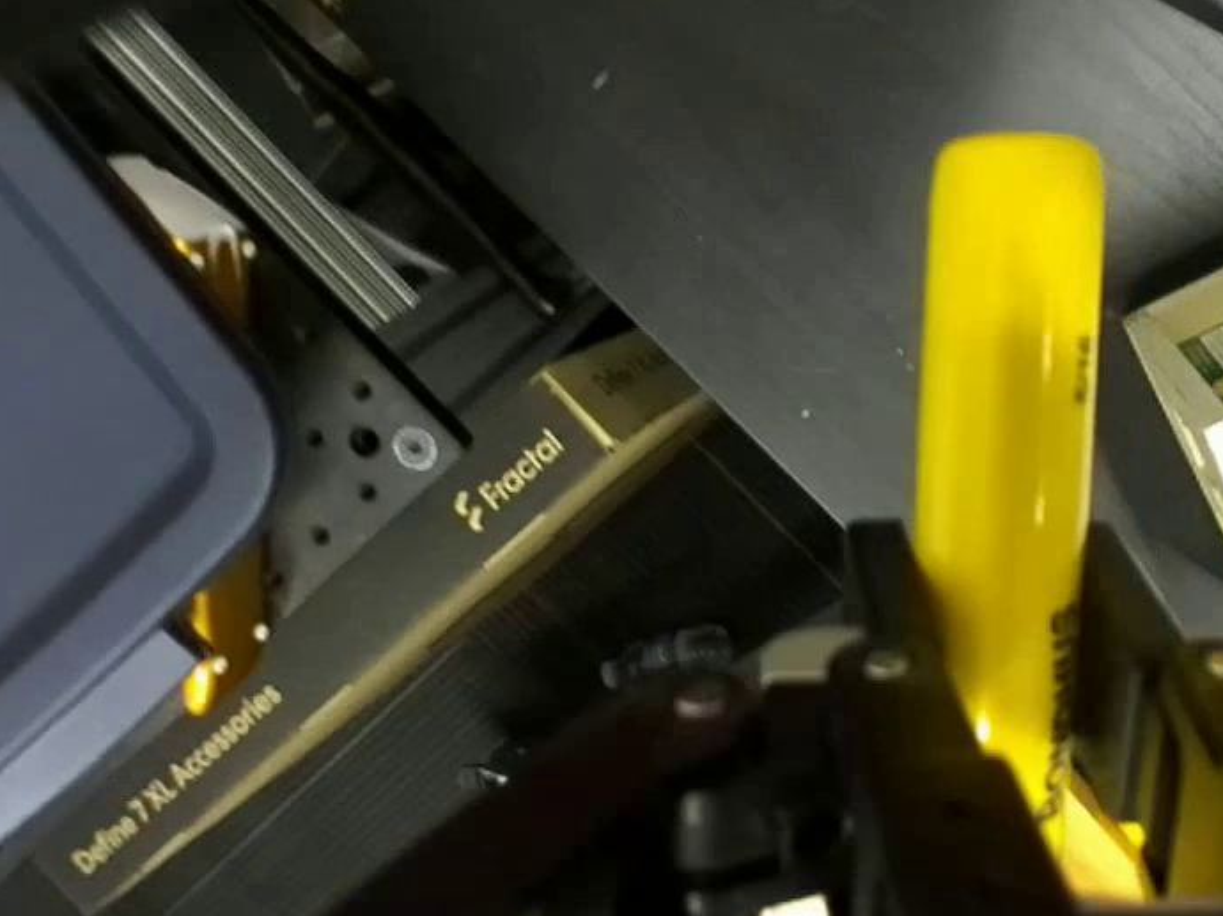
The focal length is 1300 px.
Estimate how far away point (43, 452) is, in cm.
39.0
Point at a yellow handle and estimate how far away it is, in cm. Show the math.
Position in the image: (1018, 211)
Edge pixels: (916, 485), (1088, 494)
Apparent size = sqrt((1088 - 916)^2 + (494 - 485)^2) = 172 px
Actual size ≈ 1.9 cm
Distance = focal length * actual size / apparent size = 1300 * 1.9 / 172 = 14.4 cm
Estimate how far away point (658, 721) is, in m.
0.116
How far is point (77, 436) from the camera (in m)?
0.387
